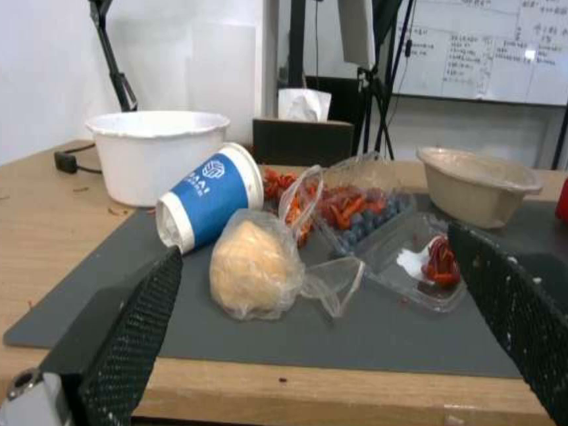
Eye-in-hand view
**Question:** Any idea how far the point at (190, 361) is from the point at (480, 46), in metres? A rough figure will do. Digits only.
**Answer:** 2.79

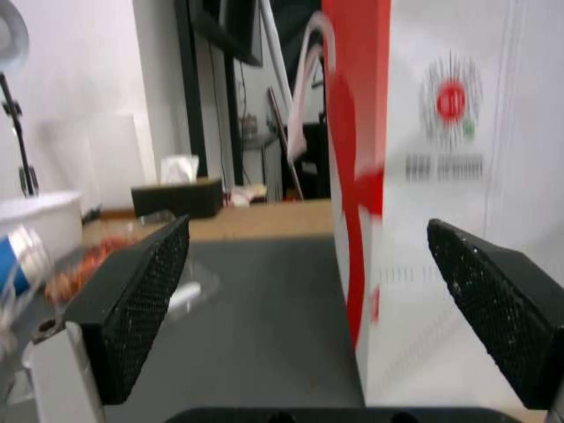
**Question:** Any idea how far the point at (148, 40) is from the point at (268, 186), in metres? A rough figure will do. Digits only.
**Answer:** 1.32

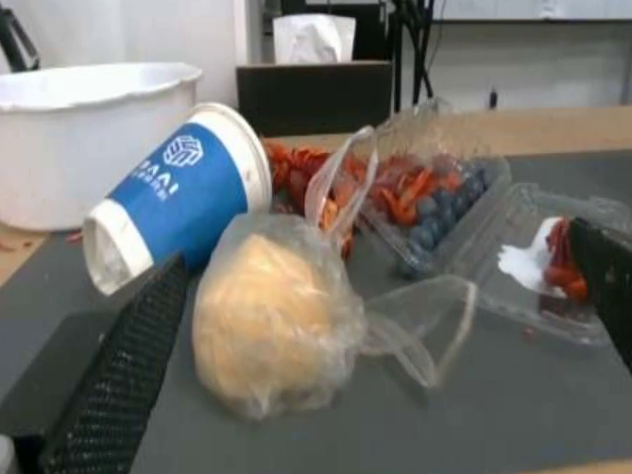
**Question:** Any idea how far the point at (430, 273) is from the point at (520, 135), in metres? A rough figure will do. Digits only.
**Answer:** 0.44

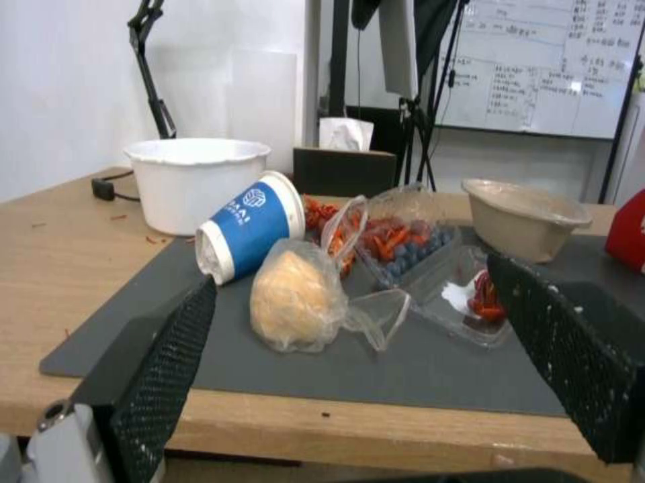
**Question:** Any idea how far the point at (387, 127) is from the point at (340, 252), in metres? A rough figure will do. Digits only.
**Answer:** 2.33

